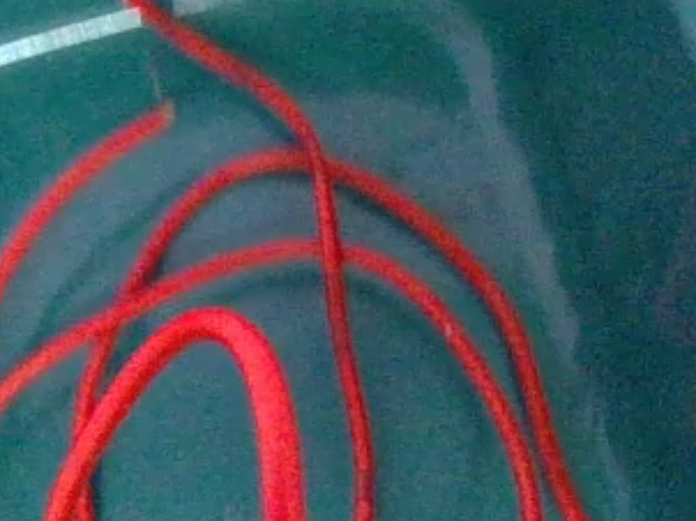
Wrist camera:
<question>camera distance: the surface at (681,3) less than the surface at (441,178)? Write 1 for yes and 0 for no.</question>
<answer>1</answer>
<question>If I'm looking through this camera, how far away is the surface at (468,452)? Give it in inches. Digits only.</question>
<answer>6.4</answer>
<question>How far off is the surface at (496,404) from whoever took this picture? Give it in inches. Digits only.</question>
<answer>6.3</answer>
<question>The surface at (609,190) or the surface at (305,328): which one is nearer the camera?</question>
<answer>surface at (609,190)</answer>
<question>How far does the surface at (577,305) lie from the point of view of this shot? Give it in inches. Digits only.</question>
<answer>6.4</answer>
